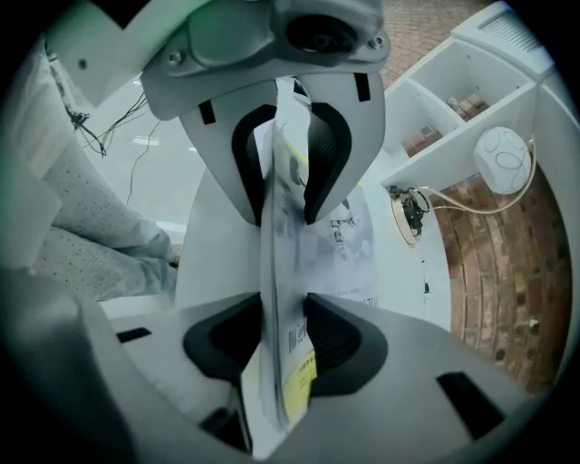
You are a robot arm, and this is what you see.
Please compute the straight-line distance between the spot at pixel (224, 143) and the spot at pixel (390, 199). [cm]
Somewhere around 37.7 cm.

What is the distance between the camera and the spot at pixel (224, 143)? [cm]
It's roughly 7.4 cm from the lens.

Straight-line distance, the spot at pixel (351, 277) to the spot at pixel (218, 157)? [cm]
It's about 16.4 cm.

